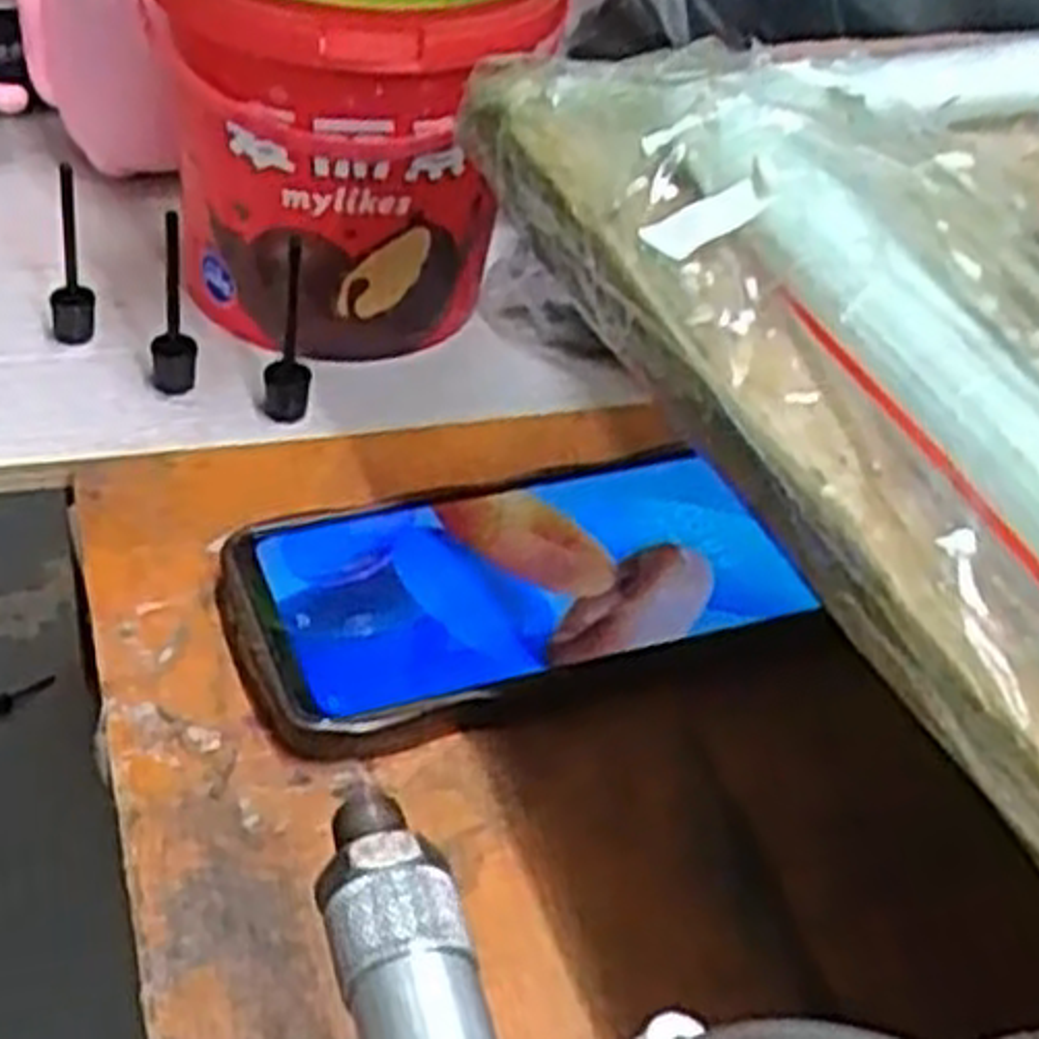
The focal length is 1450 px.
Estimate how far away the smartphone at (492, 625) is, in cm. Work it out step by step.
Edges: (240, 652), (760, 524)
Physical span parallel to the image plane ≈ 14.8 cm
Span in the image = sqrt((760 - 240)^2 + (652 - 524)^2) = 536 px
Depth = focal length * physical span / span in the image = 1450 * 14.8 / 536 = 40.0 cm
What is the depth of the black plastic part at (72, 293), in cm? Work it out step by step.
Edges: (69, 164), (68, 345)
Physical span parallel to the image plane ≈ 5.9 cm
Span in the image = sqrt((69 - 68)^2 + (345 - 164)^2) = 181 px
Depth = focal length * physical span / span in the image = 1450 * 5.9 / 181 = 47.3 cm
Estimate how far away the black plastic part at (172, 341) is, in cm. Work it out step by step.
Edges: (173, 210), (173, 396)
Physical span parallel to the image plane ≈ 5.9 cm
Span in the image = 396 - 210 = 186 px
Depth = focal length * physical span / span in the image = 1450 * 5.9 / 186 = 46.0 cm
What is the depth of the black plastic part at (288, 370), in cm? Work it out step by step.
Edges: (292, 235), (285, 423)
Physical span parallel to the image plane ≈ 5.9 cm
Span in the image = sqrt((292 - 285)^2 + (423 - 235)^2) = 188 px
Depth = focal length * physical span / span in the image = 1450 * 5.9 / 188 = 45.5 cm
